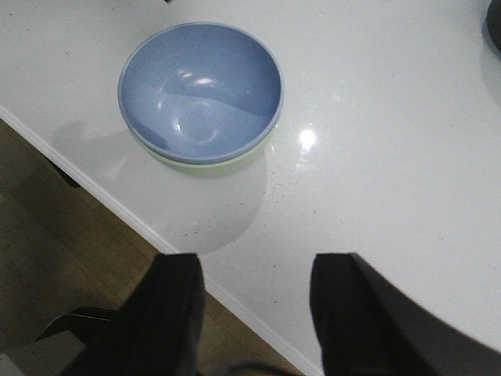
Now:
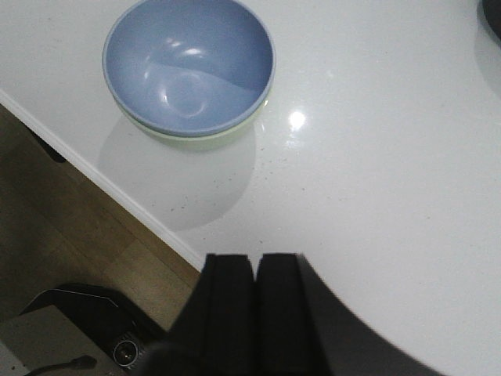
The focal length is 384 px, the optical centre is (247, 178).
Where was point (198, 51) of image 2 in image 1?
[209, 80]
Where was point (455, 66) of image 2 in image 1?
[462, 85]
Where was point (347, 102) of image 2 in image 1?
[356, 124]
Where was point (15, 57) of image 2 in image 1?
[34, 91]
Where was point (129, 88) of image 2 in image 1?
[143, 118]
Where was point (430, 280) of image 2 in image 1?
[446, 302]
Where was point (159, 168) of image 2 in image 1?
[172, 194]
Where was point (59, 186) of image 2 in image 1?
[74, 210]
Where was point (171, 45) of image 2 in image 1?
[183, 76]
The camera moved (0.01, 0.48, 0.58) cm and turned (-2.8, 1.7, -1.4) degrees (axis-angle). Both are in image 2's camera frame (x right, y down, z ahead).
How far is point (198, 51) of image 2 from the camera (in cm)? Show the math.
In image 1: (209, 80)
Lens distortion: small
Corrected for the turn = (209, 80) rotated by (2.8, -1.7, 1.4) degrees = (200, 58)
Disparity in y = 58 - 51 = 7 px, too small to triangulate
Depth ≈ 36.0 cm
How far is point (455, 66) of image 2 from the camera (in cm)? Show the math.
In image 1: (462, 85)
Lens distortion: small
Corrected for the turn = (462, 85) rotated by (2.8, -1.7, 1.4) degrees = (452, 72)
Disparity in y = 72 - 66 = 6 px, too small to triangulate
Depth ≈ 40.5 cm
